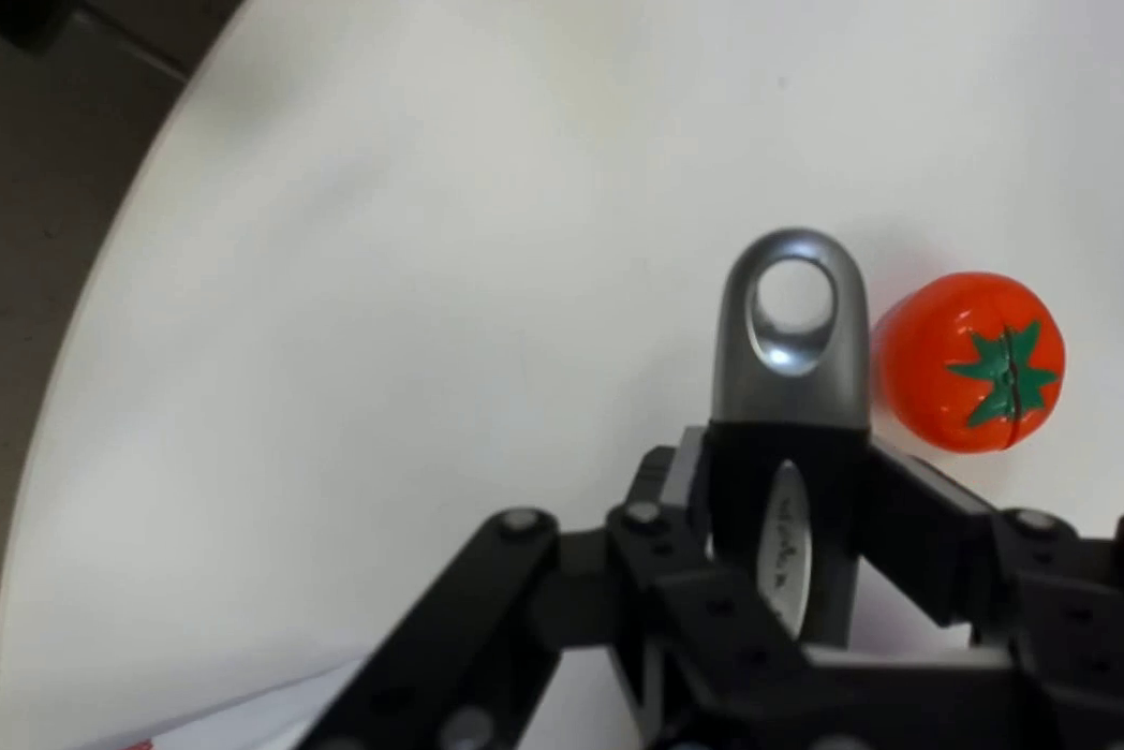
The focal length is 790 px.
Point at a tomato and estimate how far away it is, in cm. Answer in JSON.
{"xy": [970, 363], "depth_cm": 23.8}
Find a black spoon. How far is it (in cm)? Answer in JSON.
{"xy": [792, 393], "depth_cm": 15.3}
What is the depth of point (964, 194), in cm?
27.6
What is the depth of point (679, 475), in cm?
14.1
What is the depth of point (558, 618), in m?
0.102
